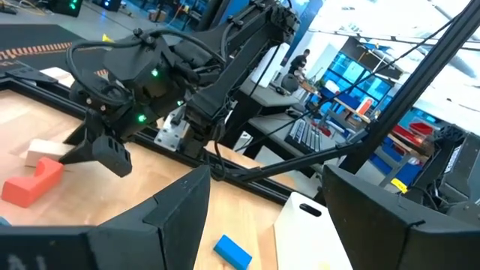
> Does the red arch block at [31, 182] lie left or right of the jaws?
The answer is left.
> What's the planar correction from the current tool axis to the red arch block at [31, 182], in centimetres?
Go 26.6 centimetres to the left and 9.6 centimetres down.
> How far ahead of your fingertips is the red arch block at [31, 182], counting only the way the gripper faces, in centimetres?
15.8 centimetres or so.
